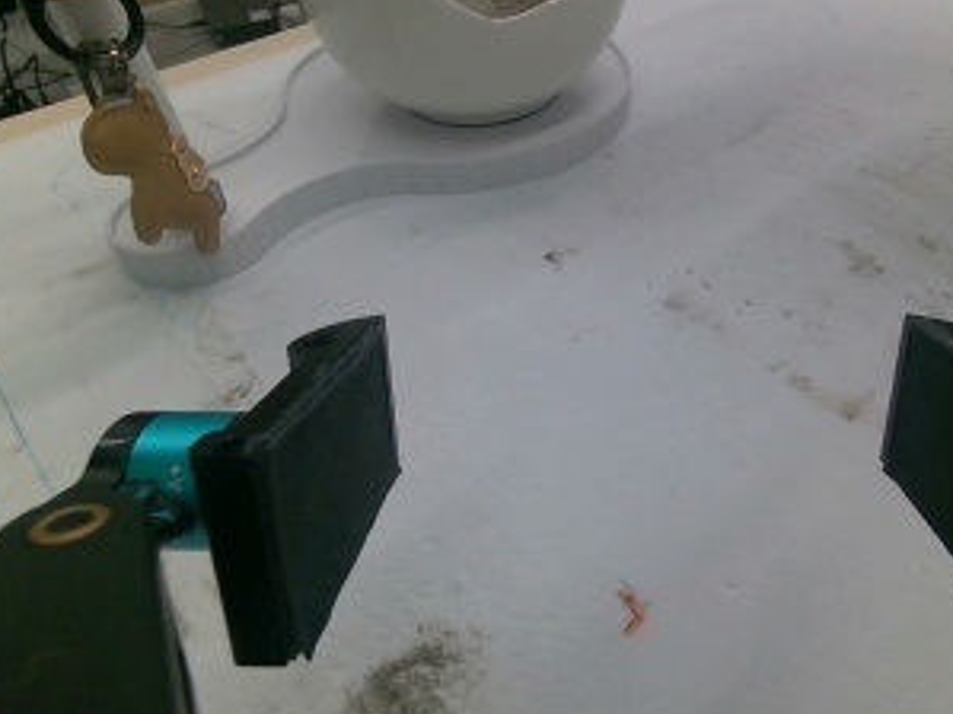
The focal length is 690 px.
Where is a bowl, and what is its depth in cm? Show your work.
Location: (463, 39)
Edges: (326, 46), (603, 46)
Span in the image = 603 − 326 = 277 px
True span ≈ 11.2 cm
Depth = focal length × true span ÷ span in the image = 690 × 11.2 ÷ 277 = 27.9 cm
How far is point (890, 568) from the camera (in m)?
0.175
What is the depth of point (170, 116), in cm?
23.3
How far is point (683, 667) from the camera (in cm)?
15.8
